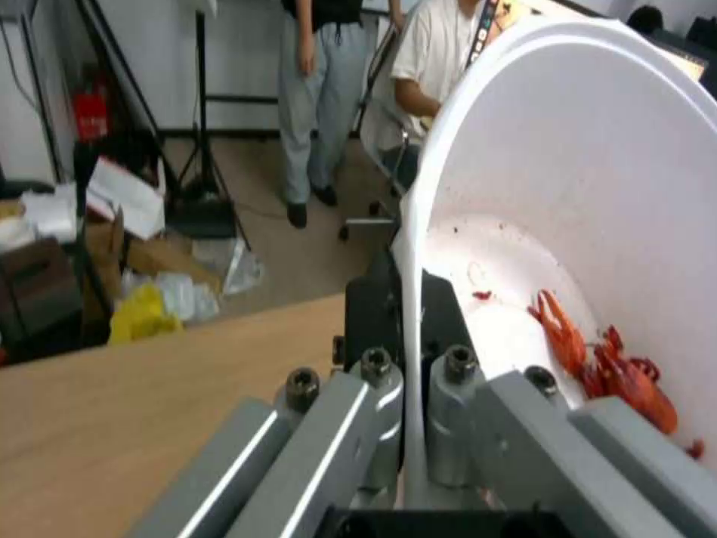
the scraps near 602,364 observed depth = 0.22 metres.
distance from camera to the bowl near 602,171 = 0.21 metres.
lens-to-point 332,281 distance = 2.09 metres.
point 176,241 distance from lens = 1.87 metres.
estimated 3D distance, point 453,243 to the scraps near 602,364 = 0.10 metres.
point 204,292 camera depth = 1.68 metres.
